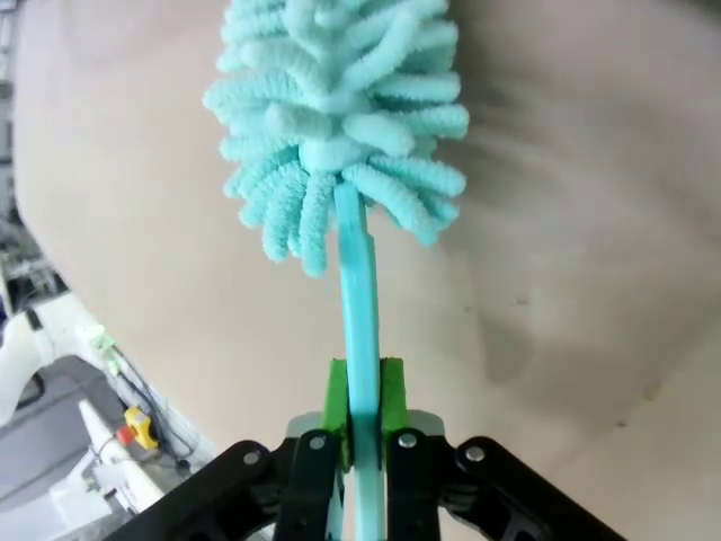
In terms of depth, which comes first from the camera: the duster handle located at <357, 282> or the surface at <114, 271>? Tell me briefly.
The duster handle located at <357, 282> is closest.
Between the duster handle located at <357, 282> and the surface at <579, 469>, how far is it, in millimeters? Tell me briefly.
~169mm
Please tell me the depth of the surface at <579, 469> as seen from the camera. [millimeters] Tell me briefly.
Looks like 177mm.
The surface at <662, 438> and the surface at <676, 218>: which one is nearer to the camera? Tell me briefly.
The surface at <676, 218> is the nearer one.
